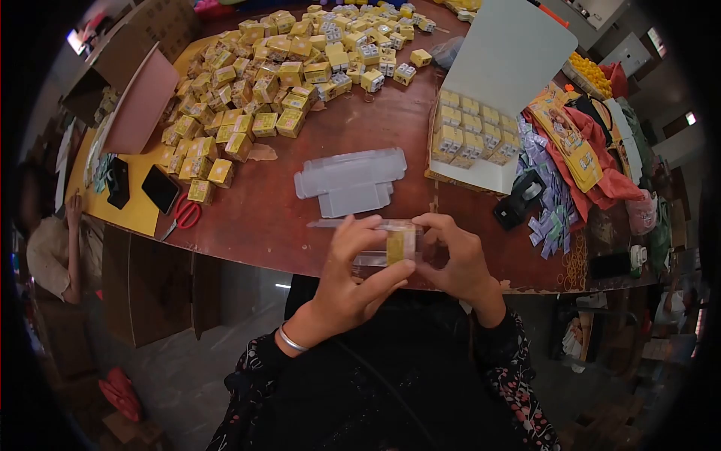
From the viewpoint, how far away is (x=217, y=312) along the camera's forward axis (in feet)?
2.988

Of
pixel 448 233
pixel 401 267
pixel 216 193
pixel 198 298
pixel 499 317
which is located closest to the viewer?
pixel 401 267

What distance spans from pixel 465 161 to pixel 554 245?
1.115 ft

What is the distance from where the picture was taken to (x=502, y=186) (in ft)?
1.568

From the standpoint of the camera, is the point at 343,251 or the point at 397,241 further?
the point at 397,241

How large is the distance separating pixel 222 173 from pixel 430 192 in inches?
16.95

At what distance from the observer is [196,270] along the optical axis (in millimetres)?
707

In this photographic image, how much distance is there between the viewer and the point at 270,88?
38.0cm

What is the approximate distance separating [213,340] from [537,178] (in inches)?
55.90

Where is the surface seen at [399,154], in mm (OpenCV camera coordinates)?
(69, -151, 448)

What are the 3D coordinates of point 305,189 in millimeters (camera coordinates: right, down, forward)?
(-108, -72, 408)

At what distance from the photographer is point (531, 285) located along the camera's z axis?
449 millimetres

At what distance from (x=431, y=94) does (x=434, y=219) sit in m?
0.435

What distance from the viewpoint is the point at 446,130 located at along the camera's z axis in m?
0.400

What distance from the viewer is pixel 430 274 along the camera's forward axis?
0.282 metres

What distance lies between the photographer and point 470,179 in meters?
0.464

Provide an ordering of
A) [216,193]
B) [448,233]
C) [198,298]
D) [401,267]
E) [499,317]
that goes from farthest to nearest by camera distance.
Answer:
[198,298]
[216,193]
[499,317]
[448,233]
[401,267]

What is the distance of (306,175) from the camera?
410 millimetres

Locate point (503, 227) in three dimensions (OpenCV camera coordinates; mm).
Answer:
(315, -3, 458)

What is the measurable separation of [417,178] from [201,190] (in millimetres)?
454

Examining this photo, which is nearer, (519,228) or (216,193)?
(216,193)

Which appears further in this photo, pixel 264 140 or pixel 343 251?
pixel 264 140

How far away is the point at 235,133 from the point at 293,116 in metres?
0.128
